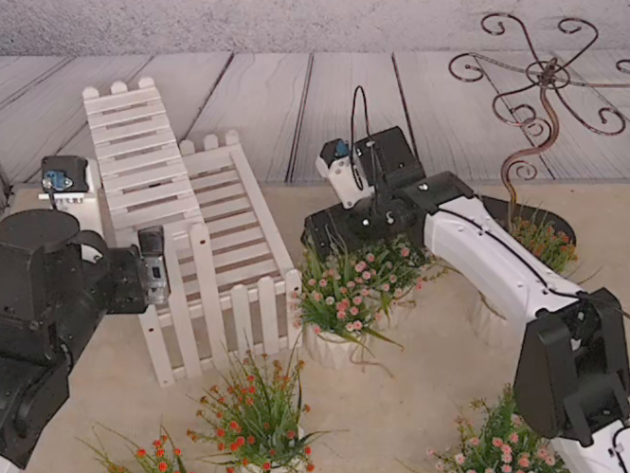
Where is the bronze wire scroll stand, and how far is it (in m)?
(545, 77), 0.925 m
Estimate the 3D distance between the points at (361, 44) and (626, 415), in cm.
64.3
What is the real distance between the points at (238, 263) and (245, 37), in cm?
34.4
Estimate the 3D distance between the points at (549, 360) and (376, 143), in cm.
33.0
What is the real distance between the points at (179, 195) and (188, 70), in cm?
32.7
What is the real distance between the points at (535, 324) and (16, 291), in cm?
43.1
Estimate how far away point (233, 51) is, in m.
1.075
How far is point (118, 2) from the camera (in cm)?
101.3
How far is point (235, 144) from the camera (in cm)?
109.2
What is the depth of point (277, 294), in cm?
92.2
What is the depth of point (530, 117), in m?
0.865
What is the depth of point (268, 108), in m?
1.157
